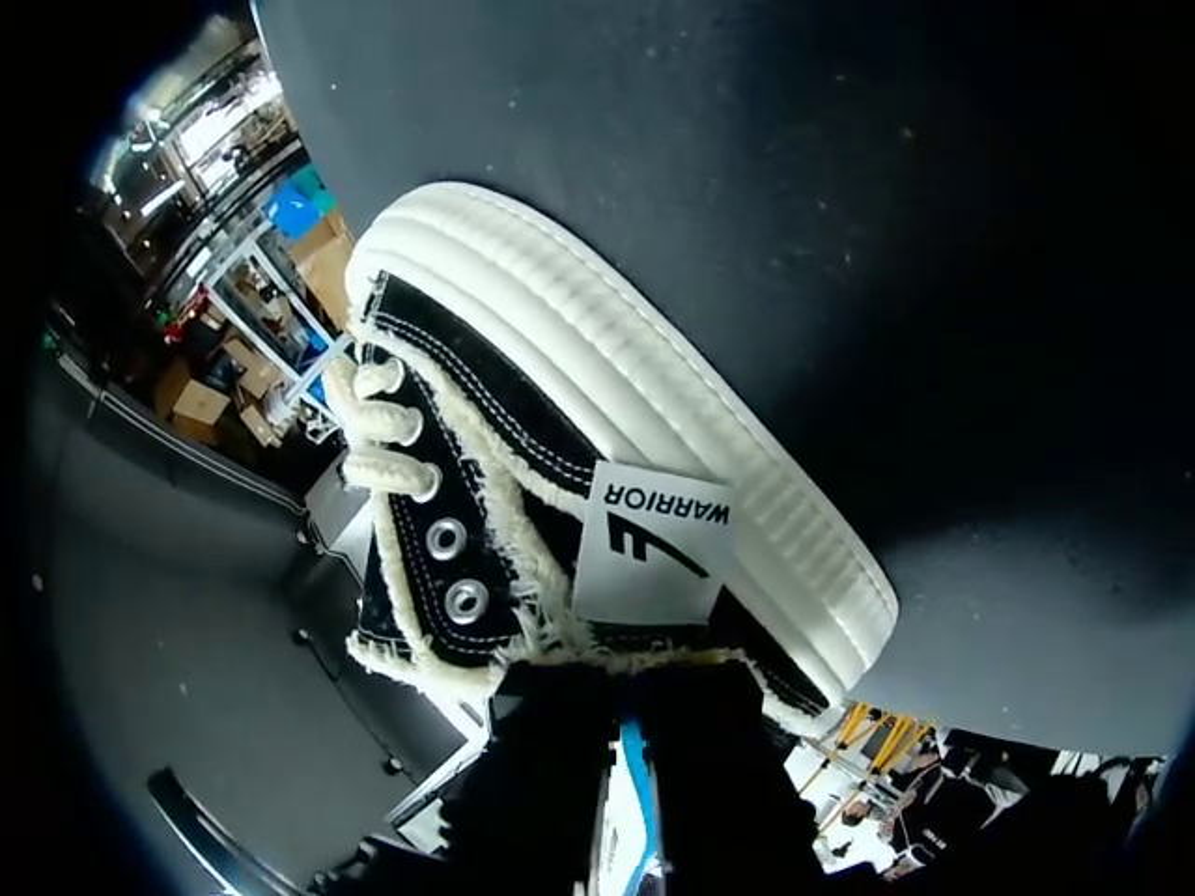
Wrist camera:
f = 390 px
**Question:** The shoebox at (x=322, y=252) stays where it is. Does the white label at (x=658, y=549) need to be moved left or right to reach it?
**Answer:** Left

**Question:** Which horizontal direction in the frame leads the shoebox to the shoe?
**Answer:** Right

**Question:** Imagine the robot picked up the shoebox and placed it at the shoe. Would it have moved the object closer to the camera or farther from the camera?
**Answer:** Closer

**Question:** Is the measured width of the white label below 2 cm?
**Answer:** No

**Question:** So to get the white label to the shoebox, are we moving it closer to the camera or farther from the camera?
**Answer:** Farther

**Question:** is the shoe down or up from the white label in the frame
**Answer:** Up

